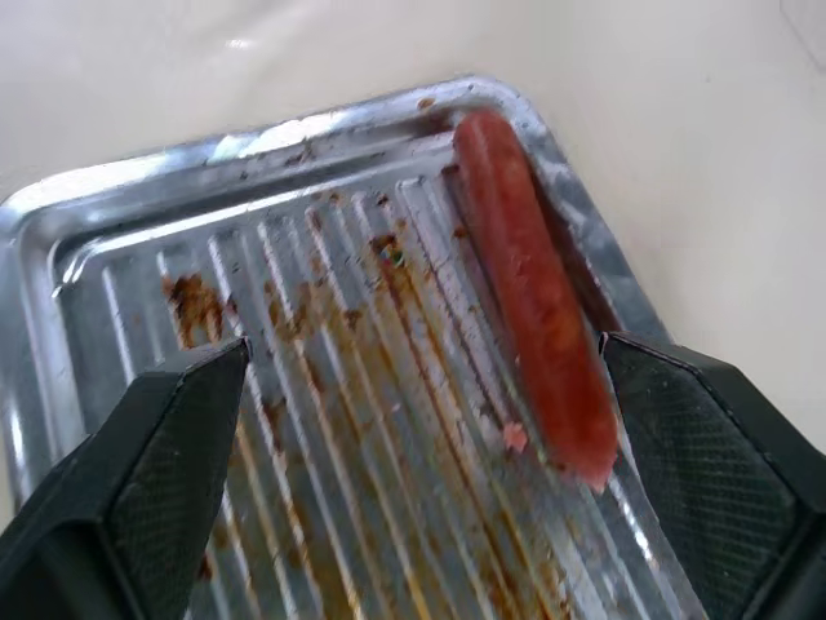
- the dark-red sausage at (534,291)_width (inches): 0.8
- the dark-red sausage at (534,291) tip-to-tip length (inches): 4.5
